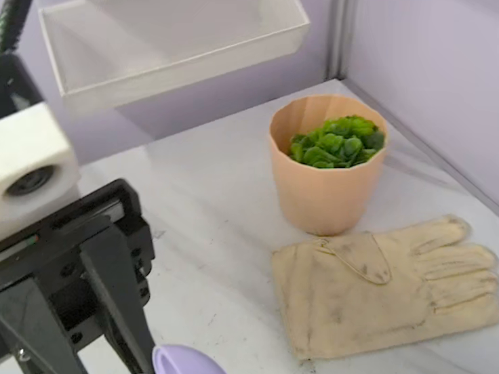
- Drag the beige glove horizontally toward the nearest side edge of the frame. Which of its sides is at the back, left or right?
= left
- Suppose someone pokes the beige glove so it slides left in the picture; does it go toward the centre or away from the centre of the frame?
= toward the centre
